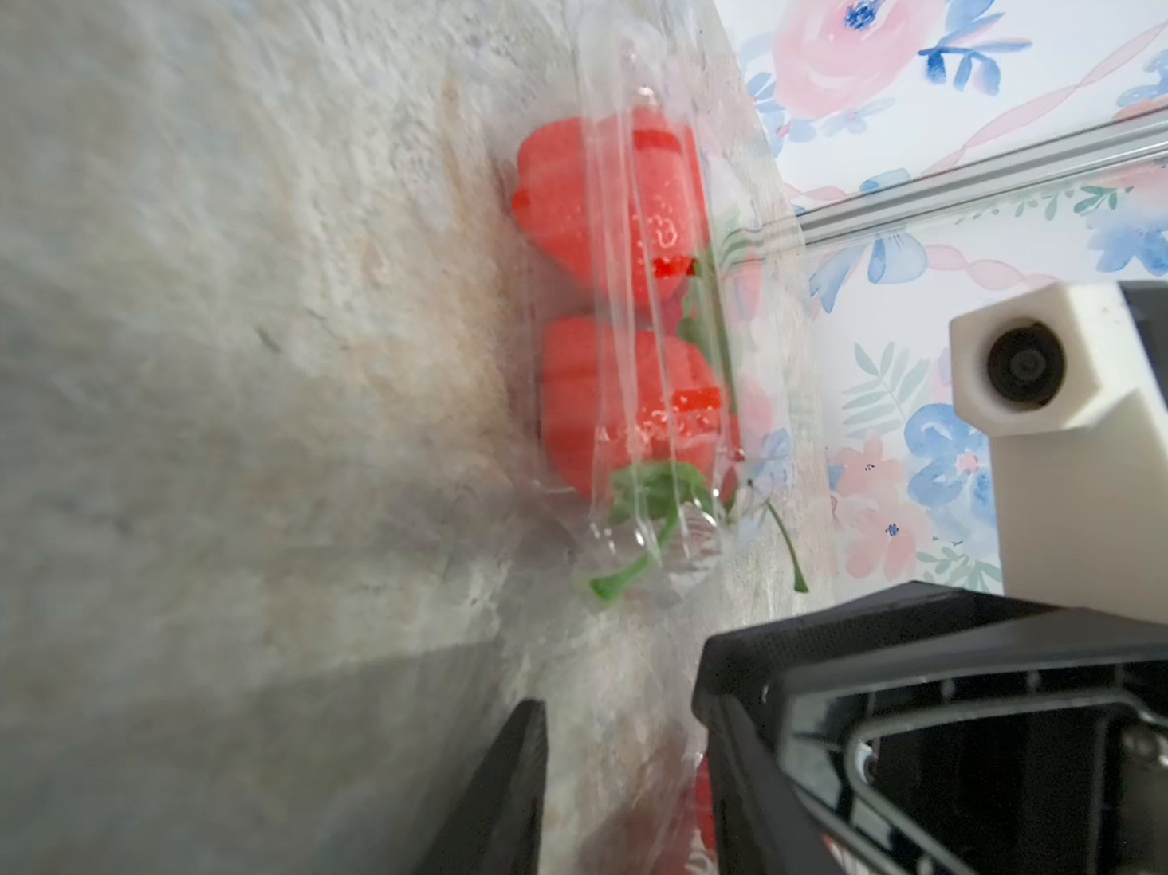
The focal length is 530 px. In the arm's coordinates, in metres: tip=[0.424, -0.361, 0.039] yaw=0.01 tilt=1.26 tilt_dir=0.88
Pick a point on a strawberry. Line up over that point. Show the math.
Strawberry: pixel (662, 201)
Going straight down, the gripper lands at: (631, 717)
Offset right in the picture: about -0.015 m, after correcting for the viewing angle (in raw pixels, the point is right of the landing spot)
Offset up in the picture: about 0.088 m
Picture right, in the arm's axes = (cos(yaw), sin(yaw)) = (cos(0.01), sin(0.01)) = (1.000, 0.010)
Picture up, in the arm's axes = (-sin(yaw), cos(yaw)) = (-0.010, 1.000)
Move = offset right * picture right + offset up * picture up = -0.015 * (1.000, 0.010) + 0.088 * (-0.010, 1.000) = (-0.016, 0.088) m
Goal = tip + move = (0.424, -0.361) + (-0.016, 0.088) = (0.408, -0.273) m
Length of the move = sqrt((-0.016)^2 + 0.088^2) = 0.089 m
Lined up before moving (within 0.02 m)? 0.089 >= 0.02, so no
